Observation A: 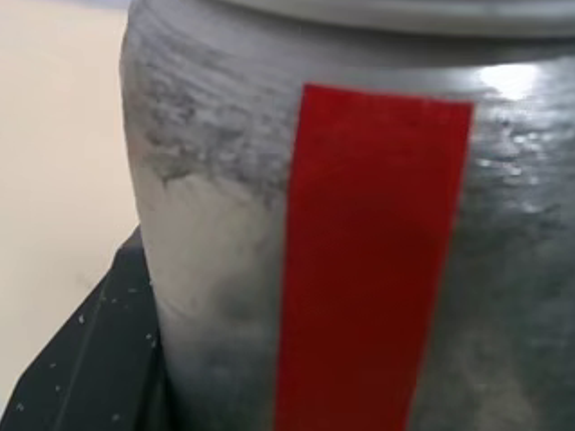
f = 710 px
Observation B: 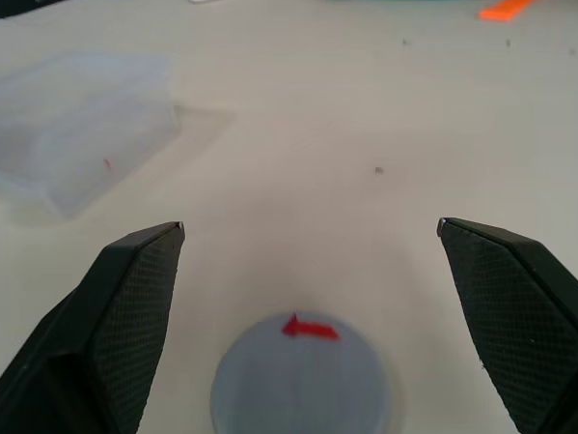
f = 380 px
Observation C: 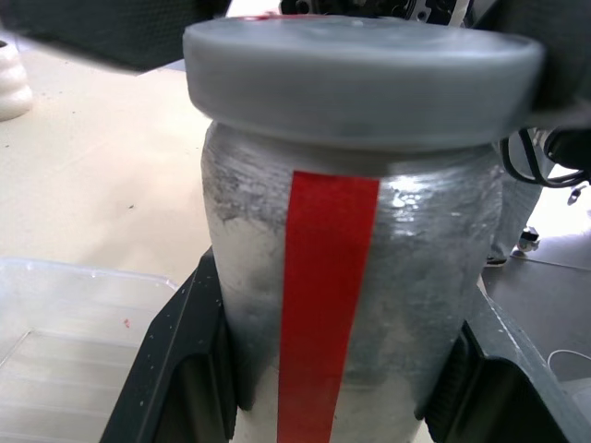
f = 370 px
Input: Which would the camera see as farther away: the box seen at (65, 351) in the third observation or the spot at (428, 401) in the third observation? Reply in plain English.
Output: the box seen at (65, 351) in the third observation
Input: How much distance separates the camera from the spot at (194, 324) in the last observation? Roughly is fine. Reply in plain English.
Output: It's about 6 cm away.
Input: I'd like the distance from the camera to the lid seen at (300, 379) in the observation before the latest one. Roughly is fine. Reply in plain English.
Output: About 11 cm.
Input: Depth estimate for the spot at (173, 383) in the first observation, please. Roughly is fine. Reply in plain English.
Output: Roughly 6 cm from the viewpoint.
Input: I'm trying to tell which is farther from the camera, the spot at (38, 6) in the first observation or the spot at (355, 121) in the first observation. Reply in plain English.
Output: the spot at (38, 6) in the first observation
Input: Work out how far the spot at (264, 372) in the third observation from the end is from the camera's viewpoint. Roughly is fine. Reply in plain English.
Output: 6 cm, roughly.
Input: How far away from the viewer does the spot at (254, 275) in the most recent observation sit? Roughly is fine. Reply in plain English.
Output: Estimated at 6 cm.
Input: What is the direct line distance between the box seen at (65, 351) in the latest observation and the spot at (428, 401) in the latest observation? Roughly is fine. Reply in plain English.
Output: I get 21 cm.
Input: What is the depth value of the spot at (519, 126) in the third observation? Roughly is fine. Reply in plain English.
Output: Close to 6 cm.
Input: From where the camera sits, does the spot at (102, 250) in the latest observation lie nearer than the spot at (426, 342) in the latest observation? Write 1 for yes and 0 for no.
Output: 0
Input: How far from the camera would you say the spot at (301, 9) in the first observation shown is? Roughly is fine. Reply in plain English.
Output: It's about 5 cm away.
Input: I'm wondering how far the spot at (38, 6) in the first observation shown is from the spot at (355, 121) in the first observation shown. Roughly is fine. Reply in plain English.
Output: 78 cm or so.
